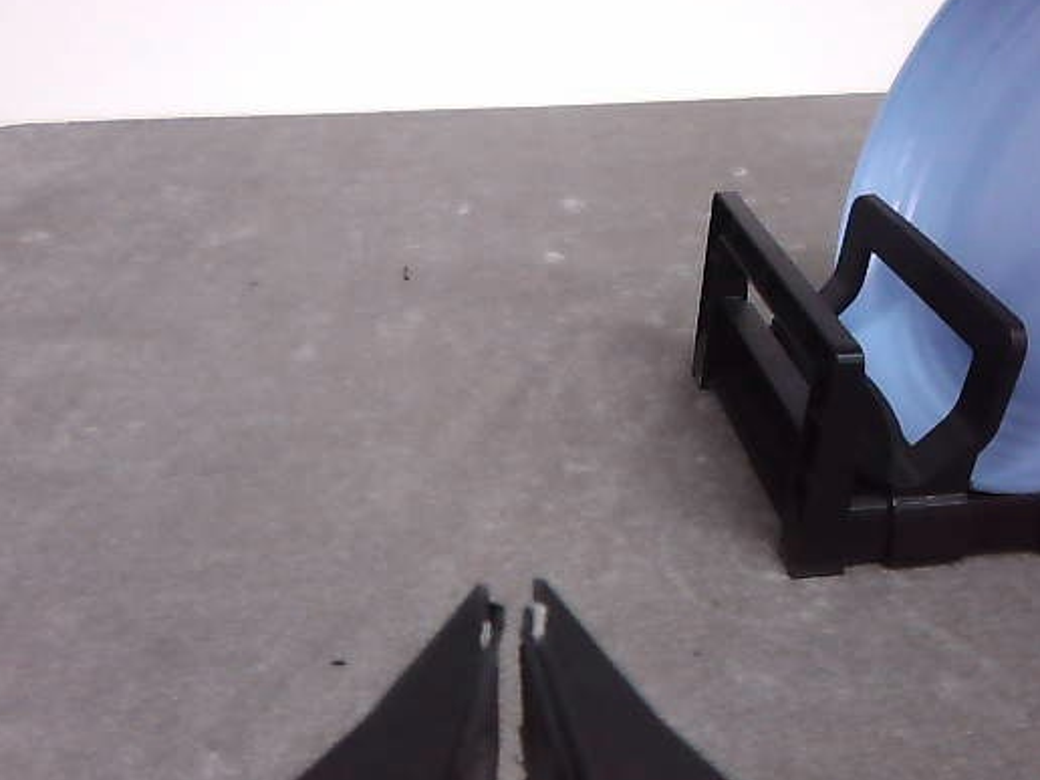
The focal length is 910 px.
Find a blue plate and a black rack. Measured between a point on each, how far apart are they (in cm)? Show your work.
Blue plate: pixel (996, 146), depth ≈ 33.4 cm
Black rack: pixel (861, 494), depth ≈ 28.0 cm
Gap in the image plane ≈ 13.9 cm
Depth gap = 33.4 − 28.0 = 5.4 cm
Straight-line distance = √(gap in the image plane² + depth gap²) = √(13.9² + 5.4²) = 14.9 cm
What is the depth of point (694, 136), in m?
0.628
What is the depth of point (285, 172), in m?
0.593
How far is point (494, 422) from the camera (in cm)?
35.6
